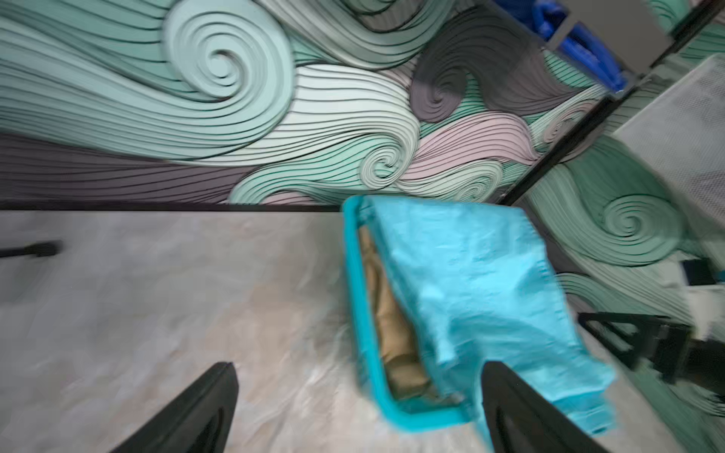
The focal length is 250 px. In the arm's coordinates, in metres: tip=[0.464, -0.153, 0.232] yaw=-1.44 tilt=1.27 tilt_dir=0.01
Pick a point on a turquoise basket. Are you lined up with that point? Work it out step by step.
Turquoise basket: pixel (414, 414)
Going straight down, the gripper lands at: (278, 448)
Error right in the image ~ 0.098 m
Error up in the image ~ 0.015 m
Image right, in the arm's axes = (cos(yaw), sin(yaw)) = (cos(-1.44), sin(-1.44)) = (0.130, -0.991)
Image up, in the arm's axes = (-sin(yaw), cos(yaw)) = (0.991, 0.130)
Move = error right * image right + error up * image up = 0.098 * (0.130, -0.991) + 0.015 * (0.991, 0.130) = (0.028, -0.095) m
Goal = tip + move = (0.464, -0.153) + (0.028, -0.095) = (0.492, -0.248) m
Length of the move = sqrt(0.028**2 + (-0.095)**2) = 0.099 m
Lined up (within 0.02 m)? 0.099 >= 0.02, so no
